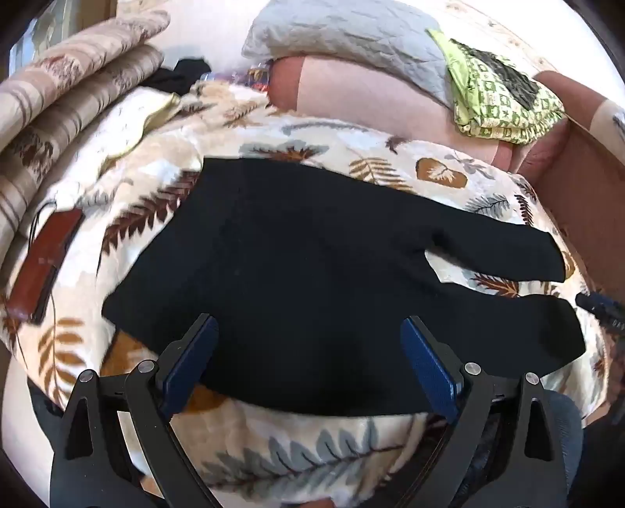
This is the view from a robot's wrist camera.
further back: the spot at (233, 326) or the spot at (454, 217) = spot at (454, 217)
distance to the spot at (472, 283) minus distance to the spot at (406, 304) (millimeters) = 55
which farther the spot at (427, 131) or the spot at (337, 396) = spot at (427, 131)
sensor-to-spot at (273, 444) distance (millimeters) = 121
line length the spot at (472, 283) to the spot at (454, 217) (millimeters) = 101
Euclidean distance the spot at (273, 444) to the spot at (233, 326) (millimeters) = 88
